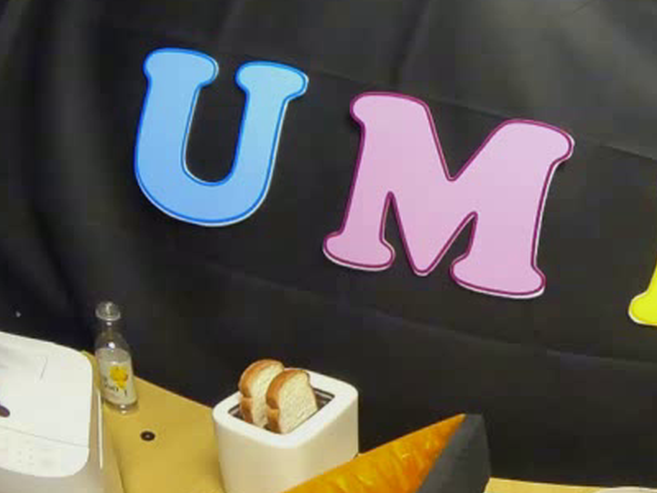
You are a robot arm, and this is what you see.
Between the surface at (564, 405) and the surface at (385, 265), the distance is 399 millimetres.
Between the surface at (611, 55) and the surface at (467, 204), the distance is 370 millimetres.
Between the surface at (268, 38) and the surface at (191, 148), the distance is 251 millimetres.
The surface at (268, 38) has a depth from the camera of 875 millimetres.
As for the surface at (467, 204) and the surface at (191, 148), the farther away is the surface at (191, 148).
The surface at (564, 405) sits 798 millimetres from the camera.
